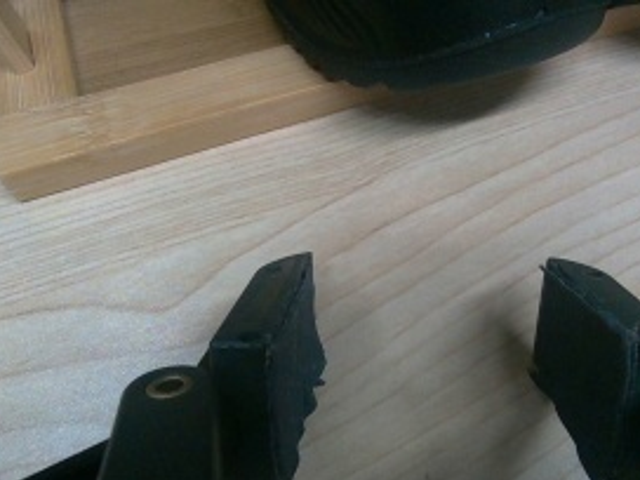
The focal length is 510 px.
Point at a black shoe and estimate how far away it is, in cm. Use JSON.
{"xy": [403, 43], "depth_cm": 11.6}
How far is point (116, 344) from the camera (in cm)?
10.8
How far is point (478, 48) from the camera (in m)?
0.114
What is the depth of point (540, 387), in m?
0.103
